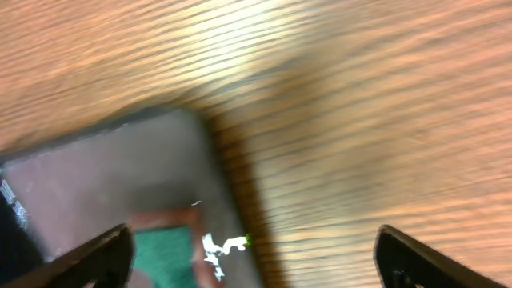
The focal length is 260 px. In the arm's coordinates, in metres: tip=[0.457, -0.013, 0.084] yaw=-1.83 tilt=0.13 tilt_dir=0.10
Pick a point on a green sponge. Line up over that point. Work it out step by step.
Green sponge: pixel (164, 247)
Spot straight below the gripper: (260, 154)
Error right in the picture ≈ -0.073 m
Error up in the picture ≈ -0.076 m
Picture right, in the arm's axes = (cos(yaw), sin(yaw)) = (cos(-1.83), sin(-1.83)) = (-0.256, -0.967)
Picture up, in the arm's axes = (-sin(yaw), cos(yaw)) = (0.967, -0.256)
Move = error right × picture right + error up × picture up = -0.073 × (-0.256, -0.967) + (-0.076) × (0.967, -0.256) = (-0.055, 0.090) m
Goal = tip + move = (0.457, -0.013) + (-0.055, 0.090) = (0.402, 0.077) m
Length of the move = √((-0.055)² + 0.090²) = 0.105 m
Lined up already (within 0.02 m)? 0.105 ≥ 0.02, so no
